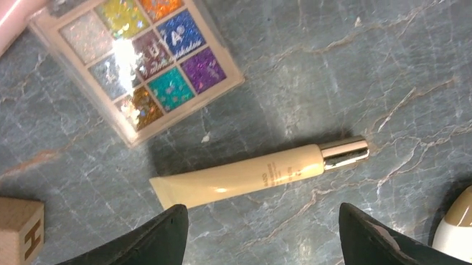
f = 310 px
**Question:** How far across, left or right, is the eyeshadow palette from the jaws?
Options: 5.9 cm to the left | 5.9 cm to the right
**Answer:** 5.9 cm to the left

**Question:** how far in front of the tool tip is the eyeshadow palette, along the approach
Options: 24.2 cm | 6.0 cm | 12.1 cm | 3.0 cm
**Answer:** 6.0 cm

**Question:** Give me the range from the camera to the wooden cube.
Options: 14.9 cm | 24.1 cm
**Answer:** 14.9 cm

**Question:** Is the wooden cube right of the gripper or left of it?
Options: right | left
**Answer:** left

